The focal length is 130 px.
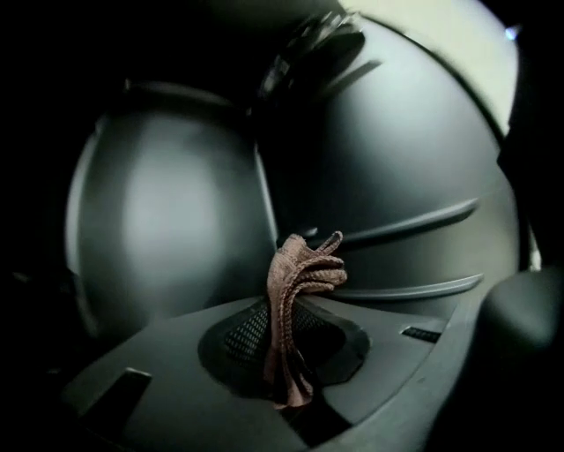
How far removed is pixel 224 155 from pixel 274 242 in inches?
7.16

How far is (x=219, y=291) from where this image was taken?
0.16 metres

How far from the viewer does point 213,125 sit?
20.8cm

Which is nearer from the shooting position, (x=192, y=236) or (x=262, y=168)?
(x=192, y=236)

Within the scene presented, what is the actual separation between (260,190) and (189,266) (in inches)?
6.78

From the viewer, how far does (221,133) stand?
0.708 feet

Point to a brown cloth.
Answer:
(301, 272)

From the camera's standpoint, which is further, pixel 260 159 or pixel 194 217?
pixel 260 159

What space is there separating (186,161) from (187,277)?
17.0 centimetres

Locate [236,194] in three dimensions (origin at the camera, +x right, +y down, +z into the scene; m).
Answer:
(-0.077, -0.049, 0.215)

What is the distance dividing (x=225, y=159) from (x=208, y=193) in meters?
0.07

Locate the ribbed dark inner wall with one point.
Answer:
(388, 221)

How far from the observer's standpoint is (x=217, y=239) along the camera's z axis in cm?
18.0

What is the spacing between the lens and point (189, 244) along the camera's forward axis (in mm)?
154

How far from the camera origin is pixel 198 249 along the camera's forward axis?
0.528 feet

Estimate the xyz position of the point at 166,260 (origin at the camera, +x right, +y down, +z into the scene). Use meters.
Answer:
(-0.144, 0.046, 0.131)

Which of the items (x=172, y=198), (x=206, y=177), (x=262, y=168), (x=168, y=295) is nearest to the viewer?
(x=168, y=295)

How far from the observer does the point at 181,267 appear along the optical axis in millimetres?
142

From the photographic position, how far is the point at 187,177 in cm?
16.8
